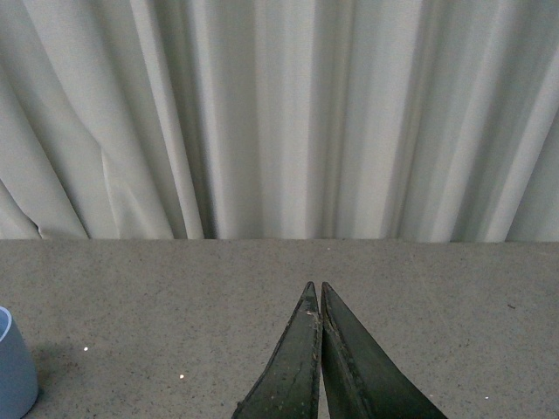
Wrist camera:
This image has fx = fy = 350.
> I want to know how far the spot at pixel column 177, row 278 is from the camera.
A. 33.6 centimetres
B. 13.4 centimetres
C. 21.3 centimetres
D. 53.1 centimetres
D
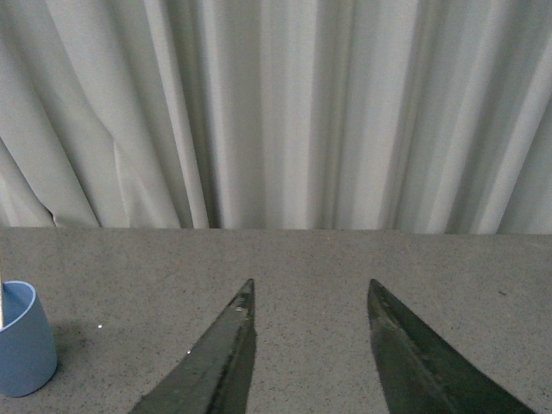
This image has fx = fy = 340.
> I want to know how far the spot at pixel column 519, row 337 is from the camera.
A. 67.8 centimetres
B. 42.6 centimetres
B
